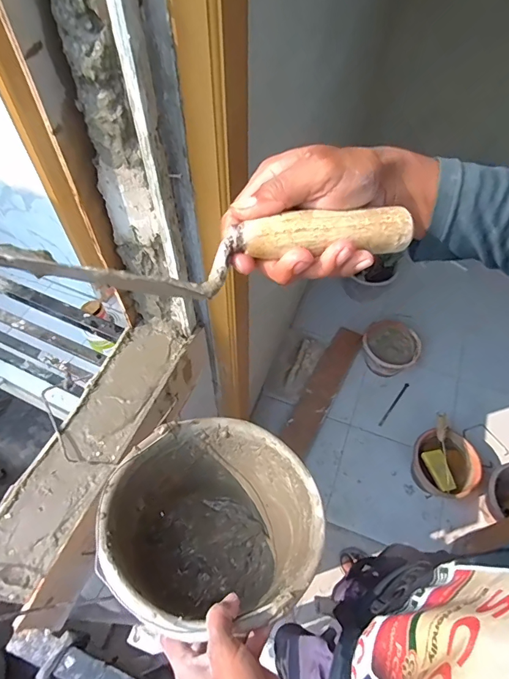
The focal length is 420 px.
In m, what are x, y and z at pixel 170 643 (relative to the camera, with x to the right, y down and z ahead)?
(-0.079, 0.285, 0.390)

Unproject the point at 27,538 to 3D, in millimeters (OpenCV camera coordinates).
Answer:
(-302, 263, 554)

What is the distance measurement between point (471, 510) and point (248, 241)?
5.298ft

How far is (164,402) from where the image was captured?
0.71 meters

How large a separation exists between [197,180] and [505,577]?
50.8cm

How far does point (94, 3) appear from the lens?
37.0 cm

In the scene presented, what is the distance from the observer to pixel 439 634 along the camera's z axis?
290 millimetres

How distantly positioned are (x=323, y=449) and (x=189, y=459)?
1.15 meters

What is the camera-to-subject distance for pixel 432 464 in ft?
4.80

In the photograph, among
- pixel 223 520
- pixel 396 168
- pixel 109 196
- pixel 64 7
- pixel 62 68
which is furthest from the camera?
pixel 223 520

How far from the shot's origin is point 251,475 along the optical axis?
606 mm

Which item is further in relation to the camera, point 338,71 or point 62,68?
point 338,71

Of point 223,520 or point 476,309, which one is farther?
point 476,309

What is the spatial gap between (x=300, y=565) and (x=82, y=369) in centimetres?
129.1

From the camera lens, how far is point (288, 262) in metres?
0.29

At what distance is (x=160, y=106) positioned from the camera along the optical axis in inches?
18.67

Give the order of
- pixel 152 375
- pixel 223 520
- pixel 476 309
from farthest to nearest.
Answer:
pixel 476 309 > pixel 152 375 > pixel 223 520

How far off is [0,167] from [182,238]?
160.4cm

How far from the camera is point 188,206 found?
1.905 ft

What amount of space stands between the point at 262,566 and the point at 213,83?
587mm

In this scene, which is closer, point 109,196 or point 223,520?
point 109,196

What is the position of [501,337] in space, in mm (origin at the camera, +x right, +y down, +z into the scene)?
(1026, -9, 1730)

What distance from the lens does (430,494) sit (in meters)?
1.53
